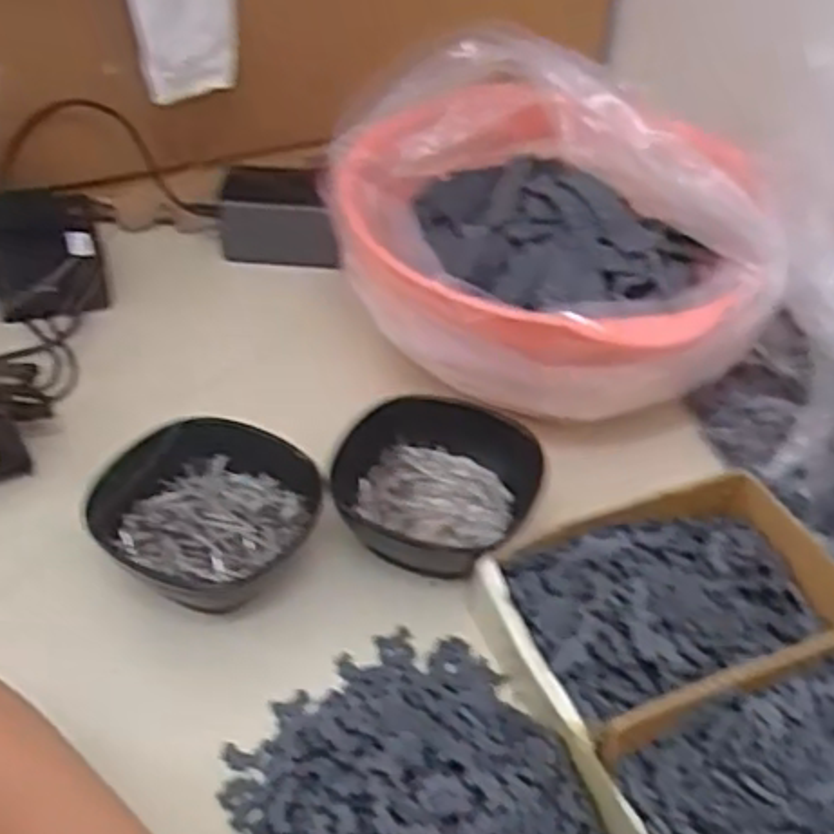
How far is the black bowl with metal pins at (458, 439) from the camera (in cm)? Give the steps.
Edge pixels: (329, 486), (542, 486)
Physical span ≈ 11.5 cm
Apparent span = 542 - 329 = 213 px
Focal length ≈ 1060 px
Distance from the camera = focal length × physical span / apparent span = 1060 × 11.5 / 213 = 57.2 cm
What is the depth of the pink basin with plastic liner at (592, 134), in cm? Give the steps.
Edge pixels: (333, 230), (783, 233)
Physical span ≈ 27.2 cm
Apparent span = √((783 - 333)² + (233 - 230)²) = 450 px
Distance from the camera = focal length × physical span / apparent span = 1060 × 27.2 / 450 = 64.1 cm
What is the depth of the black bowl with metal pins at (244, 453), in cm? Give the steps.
Edge pixels: (268, 431), (143, 582)
Physical span ≈ 10.0 cm
Apparent span = √((268 - 143)² + (582 - 431)²) = 196 px
Distance from the camera = focal length × physical span / apparent span = 1060 × 10.0 / 196 = 54.1 cm
